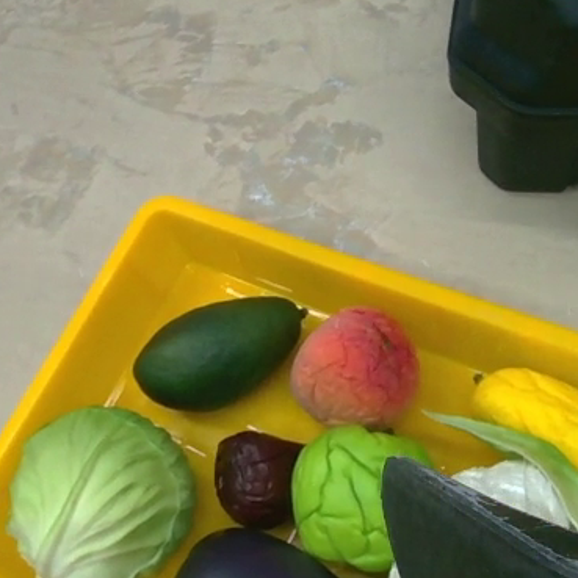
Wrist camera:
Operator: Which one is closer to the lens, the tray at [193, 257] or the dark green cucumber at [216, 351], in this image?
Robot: It looks like the dark green cucumber is nearer.
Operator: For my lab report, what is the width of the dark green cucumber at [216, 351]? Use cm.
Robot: That'd be about 5.3 cm.
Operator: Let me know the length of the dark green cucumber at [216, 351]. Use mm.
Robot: 102 mm or so.
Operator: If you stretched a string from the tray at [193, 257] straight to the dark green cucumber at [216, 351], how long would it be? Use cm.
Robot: Around 9.9 cm, point to point.
